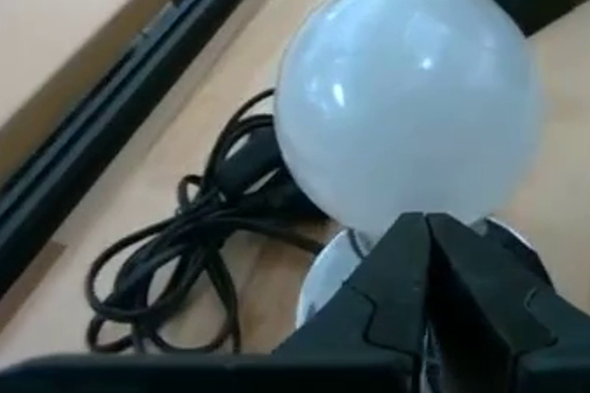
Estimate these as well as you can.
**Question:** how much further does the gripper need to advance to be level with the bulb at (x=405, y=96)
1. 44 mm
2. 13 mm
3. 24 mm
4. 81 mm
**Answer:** 2

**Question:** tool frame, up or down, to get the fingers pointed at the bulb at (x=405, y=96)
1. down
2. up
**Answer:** 2

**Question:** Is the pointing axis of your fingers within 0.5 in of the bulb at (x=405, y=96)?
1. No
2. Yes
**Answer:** 1

